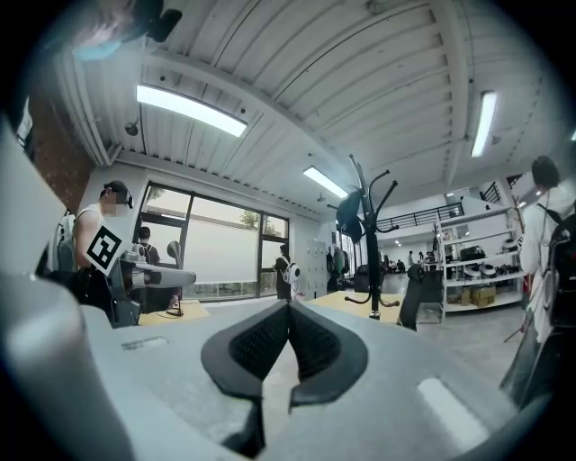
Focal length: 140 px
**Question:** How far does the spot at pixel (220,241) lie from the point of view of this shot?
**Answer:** approx. 274.8 cm

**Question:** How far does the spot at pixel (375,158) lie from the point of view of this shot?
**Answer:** approx. 190.5 cm

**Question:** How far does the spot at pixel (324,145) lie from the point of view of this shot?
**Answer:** approx. 168.1 cm

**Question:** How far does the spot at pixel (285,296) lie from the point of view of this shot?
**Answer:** approx. 299.8 cm

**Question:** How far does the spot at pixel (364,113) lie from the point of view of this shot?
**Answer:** approx. 120.2 cm

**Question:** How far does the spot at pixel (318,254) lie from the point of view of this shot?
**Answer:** approx. 370.9 cm

